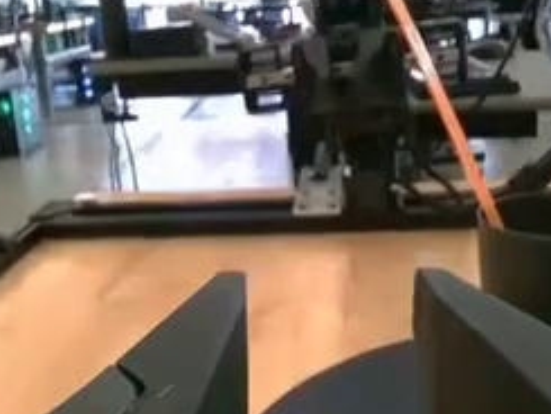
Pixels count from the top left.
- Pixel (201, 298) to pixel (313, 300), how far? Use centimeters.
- Approximately 53 cm
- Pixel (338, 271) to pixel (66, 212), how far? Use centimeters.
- Approximately 34 cm
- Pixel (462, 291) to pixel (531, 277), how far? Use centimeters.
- Approximately 28 cm
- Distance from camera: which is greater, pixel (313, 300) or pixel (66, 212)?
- Pixel (66, 212)
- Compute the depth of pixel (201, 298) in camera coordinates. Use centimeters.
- Approximately 10 cm
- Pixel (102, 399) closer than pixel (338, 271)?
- Yep
